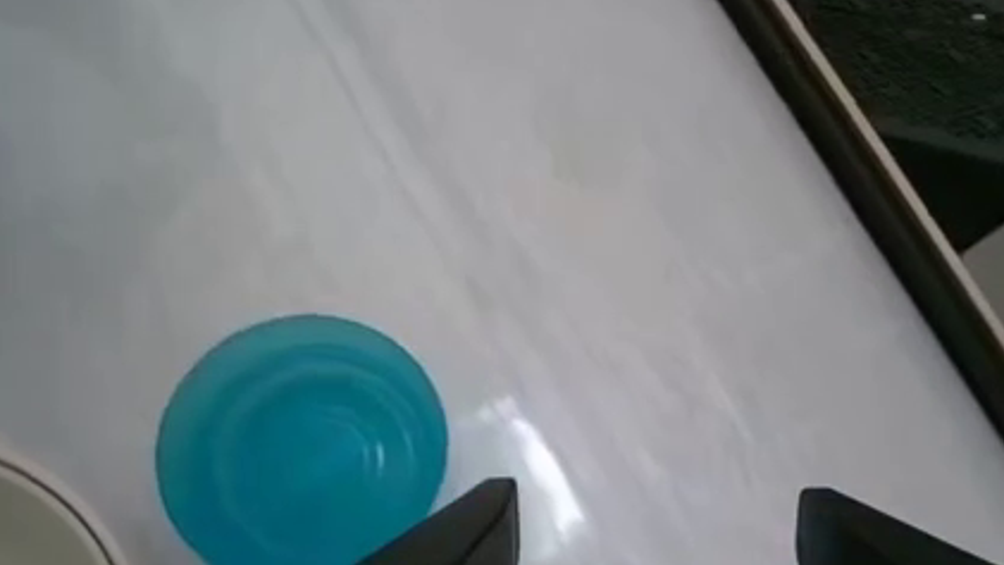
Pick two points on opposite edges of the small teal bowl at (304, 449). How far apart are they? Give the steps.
True size: about 12.9 cm
Opposite edges: (175, 531), (419, 363)
Apparent size = sqrt((419 - 175)^2 + (531 - 363)^2) = 296 px
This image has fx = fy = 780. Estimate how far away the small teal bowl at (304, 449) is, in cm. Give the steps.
Depth = focal length * true size / apparent size = 780 * 12.9 / 296 = 34.0 cm
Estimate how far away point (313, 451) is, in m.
0.363
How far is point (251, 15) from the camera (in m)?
0.439
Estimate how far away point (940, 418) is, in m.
0.432
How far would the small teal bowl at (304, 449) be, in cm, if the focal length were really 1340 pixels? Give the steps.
Depth = focal length * true size / apparent size = 1340 * 12.9 / 296 = 58.4 cm
